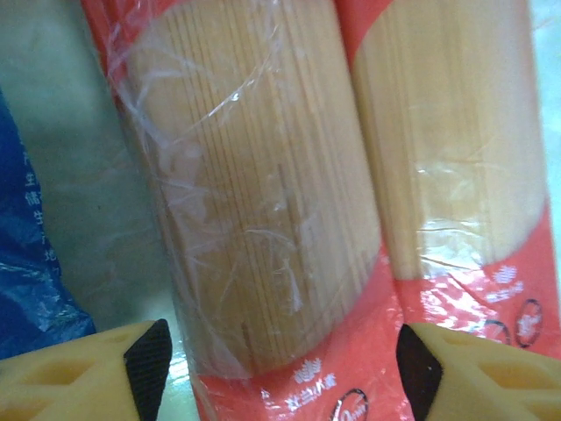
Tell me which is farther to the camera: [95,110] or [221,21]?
[95,110]

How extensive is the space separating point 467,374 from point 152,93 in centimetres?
10.1

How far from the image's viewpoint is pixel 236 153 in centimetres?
10.1

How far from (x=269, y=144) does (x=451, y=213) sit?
7.7 centimetres

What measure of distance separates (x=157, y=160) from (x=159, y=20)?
38 mm

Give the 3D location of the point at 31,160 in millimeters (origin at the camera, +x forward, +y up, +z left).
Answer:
(114, 17, 83)

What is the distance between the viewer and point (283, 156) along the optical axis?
106 mm

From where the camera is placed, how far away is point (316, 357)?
0.368 ft

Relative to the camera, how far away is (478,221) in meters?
0.132

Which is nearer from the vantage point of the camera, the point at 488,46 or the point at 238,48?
the point at 238,48

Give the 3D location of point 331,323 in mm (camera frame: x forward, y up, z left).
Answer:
(114, -38, -17)

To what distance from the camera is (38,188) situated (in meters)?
0.095

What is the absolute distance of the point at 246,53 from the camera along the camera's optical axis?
99 mm

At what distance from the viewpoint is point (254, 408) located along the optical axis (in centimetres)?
10.9

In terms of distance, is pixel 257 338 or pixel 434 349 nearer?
pixel 434 349

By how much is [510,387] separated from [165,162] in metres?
0.098

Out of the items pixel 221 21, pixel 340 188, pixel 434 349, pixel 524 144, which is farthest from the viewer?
pixel 524 144

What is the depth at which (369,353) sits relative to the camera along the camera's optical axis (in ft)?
0.404

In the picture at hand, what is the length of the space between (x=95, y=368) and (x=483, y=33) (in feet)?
0.519

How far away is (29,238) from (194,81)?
61 millimetres

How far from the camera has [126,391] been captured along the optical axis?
0.070 m

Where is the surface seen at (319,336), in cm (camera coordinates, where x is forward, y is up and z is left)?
(11.2, -4.1, -1.3)

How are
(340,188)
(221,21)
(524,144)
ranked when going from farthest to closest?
(524,144), (340,188), (221,21)
